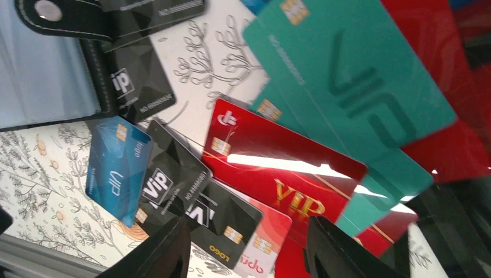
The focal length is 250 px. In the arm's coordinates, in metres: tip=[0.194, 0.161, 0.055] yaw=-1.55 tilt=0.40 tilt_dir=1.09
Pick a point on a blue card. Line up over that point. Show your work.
Blue card: pixel (121, 146)
Where the gripper would land: (281, 183)
Error right in the picture ≈ -0.116 m
Error up in the picture ≈ 0.011 m
Picture right, in the arm's axes = (cos(yaw), sin(yaw)) = (cos(-1.55), sin(-1.55)) = (0.021, -1.000)
Picture up, in the arm's axes = (-sin(yaw), cos(yaw)) = (1.000, 0.021)
Move = error right · picture right + error up · picture up = -0.116 · (0.021, -1.000) + 0.011 · (1.000, 0.021) = (0.009, 0.116) m
Target = tip + move = (0.194, 0.161) + (0.009, 0.116) = (0.203, 0.277) m
Distance to move = √(0.009² + 0.116²) = 0.116 m
Lined up to begin with (within 0.02 m)? 0.116 ≥ 0.02, so no
